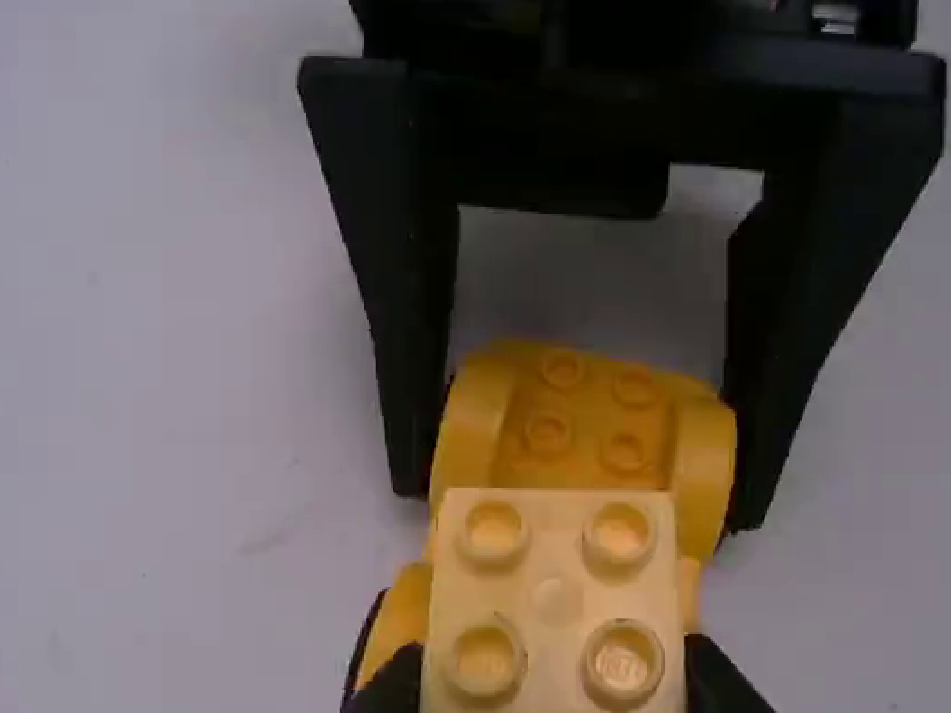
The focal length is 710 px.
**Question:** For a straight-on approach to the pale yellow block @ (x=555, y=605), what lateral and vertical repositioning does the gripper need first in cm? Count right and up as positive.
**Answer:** 0.0, 1.4

